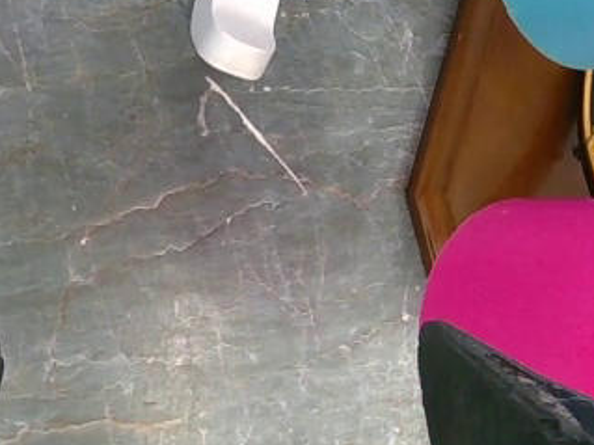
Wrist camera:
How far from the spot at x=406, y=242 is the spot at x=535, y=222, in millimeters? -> 153 mm
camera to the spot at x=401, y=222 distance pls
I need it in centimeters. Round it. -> 35 cm
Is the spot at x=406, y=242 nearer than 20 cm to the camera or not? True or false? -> false
